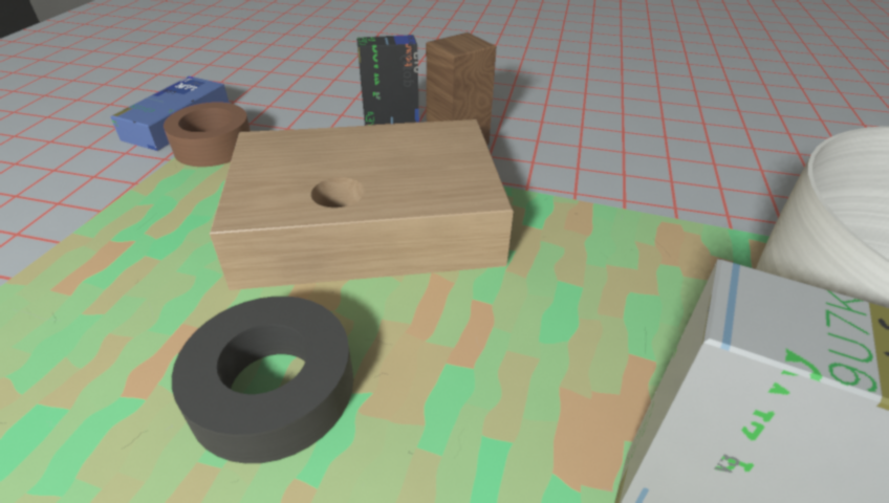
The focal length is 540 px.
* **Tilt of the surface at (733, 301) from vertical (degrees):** 90 deg
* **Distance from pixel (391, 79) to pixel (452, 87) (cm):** 3.6 centimeters
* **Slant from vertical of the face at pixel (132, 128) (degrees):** 1 deg
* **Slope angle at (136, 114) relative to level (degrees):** 0 deg
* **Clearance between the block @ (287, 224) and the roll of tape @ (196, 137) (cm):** 3.2 centimeters
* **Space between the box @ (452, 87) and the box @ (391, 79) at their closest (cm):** 0.6 centimeters
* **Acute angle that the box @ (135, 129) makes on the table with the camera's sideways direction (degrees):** 67 deg
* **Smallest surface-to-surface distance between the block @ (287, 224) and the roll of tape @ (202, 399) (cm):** 2.6 centimeters
